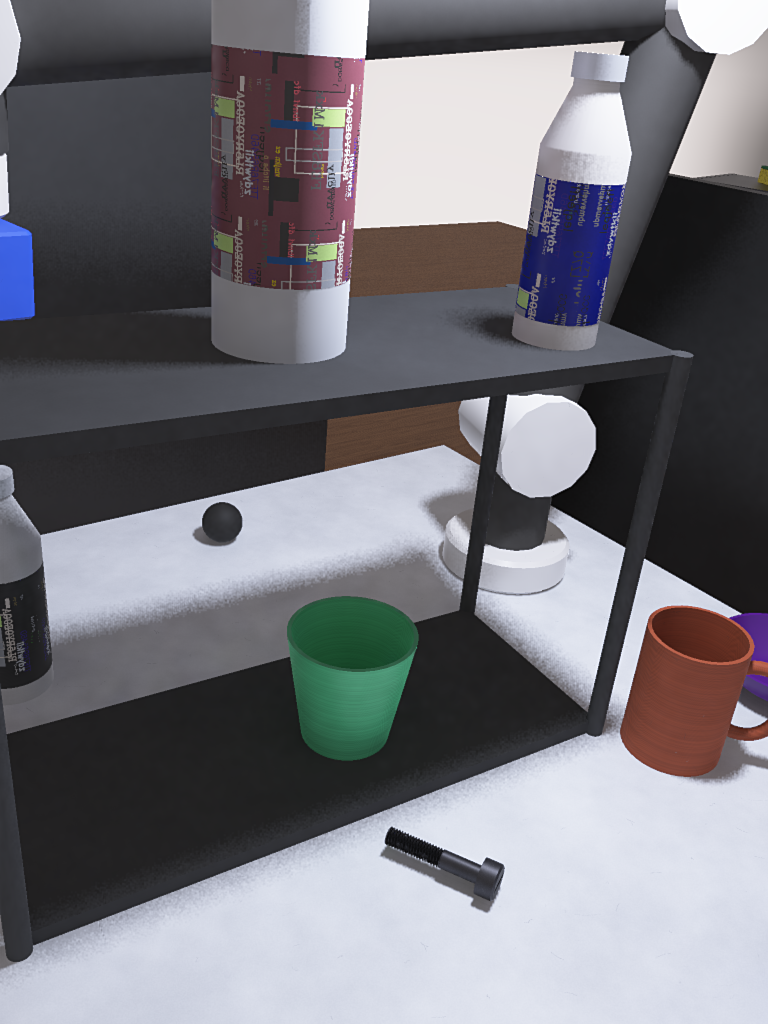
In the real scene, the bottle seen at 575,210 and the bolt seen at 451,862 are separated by 39.3 cm, point to point.
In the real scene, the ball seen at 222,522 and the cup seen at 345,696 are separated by 33.8 cm, point to point.
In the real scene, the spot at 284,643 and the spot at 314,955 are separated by 30.0 cm, point to point.
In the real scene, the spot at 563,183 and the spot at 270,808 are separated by 42.2 cm, point to point.
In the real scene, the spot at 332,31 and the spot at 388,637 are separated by 39.6 cm, point to point.
